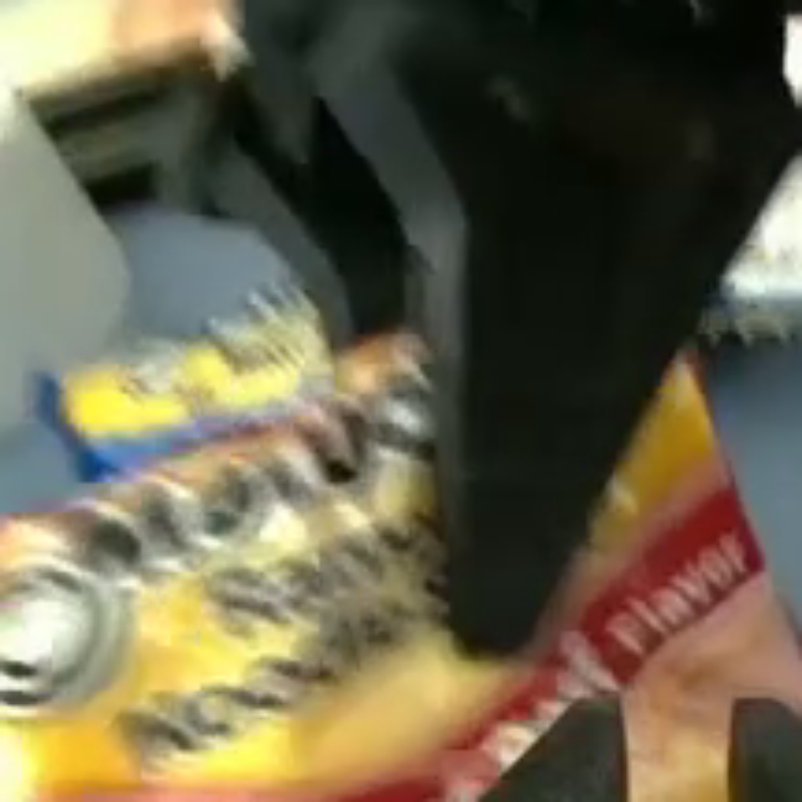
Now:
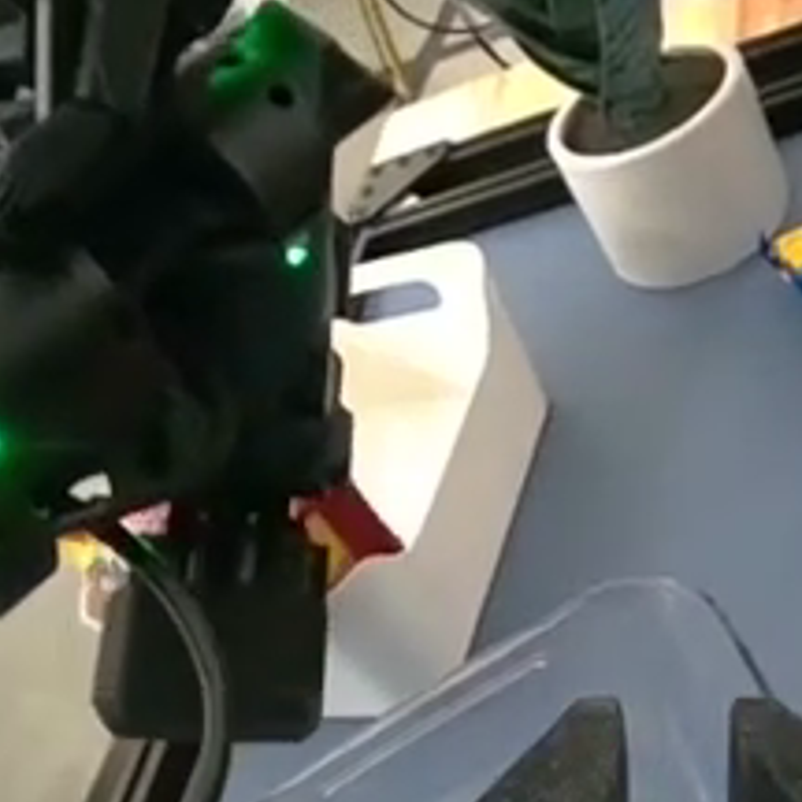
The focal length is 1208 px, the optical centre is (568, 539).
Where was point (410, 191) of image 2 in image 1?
out of view
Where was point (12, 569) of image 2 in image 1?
moved
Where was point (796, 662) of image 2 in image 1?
out of view
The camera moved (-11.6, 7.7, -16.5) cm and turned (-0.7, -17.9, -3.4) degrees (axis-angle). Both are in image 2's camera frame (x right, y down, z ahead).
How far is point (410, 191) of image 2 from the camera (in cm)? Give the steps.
In image 1: out of view, so can't triangulate
Estimated depth ≈ 72.7 cm
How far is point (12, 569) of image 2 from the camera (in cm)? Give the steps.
In image 1: it moved, so can't triangulate
Estimated depth ≈ 24.3 cm
